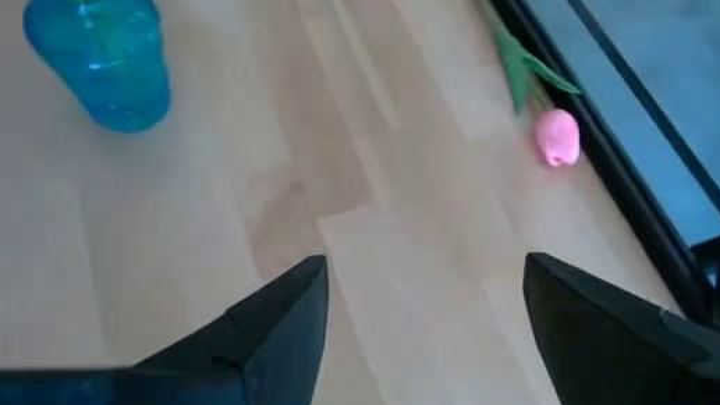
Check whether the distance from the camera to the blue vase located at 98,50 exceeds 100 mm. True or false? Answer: True
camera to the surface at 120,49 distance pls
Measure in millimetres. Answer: Approximately 260 mm.
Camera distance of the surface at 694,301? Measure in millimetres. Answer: Estimated at 329 mm.
